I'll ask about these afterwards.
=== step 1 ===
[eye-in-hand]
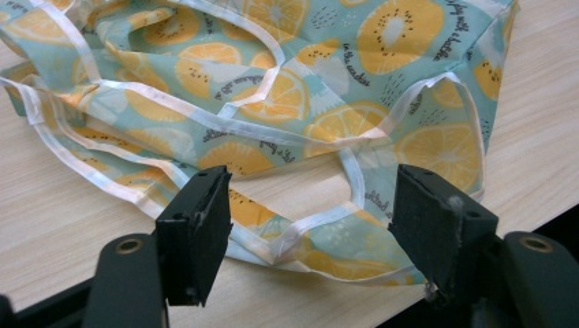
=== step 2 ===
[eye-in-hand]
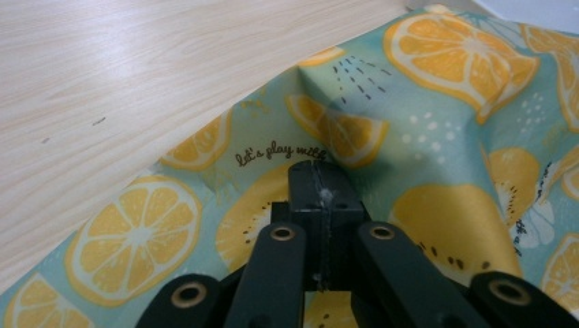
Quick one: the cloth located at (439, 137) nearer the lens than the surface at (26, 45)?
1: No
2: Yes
2
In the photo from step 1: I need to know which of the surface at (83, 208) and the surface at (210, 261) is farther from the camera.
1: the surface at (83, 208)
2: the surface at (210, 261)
1
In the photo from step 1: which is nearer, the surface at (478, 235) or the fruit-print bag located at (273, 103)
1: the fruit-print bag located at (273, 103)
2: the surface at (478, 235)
2
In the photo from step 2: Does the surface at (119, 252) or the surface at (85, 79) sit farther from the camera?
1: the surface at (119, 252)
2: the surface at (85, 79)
2
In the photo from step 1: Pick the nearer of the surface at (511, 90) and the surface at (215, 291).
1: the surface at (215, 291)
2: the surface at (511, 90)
1
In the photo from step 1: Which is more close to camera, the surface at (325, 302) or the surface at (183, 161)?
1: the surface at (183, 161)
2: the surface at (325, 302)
2
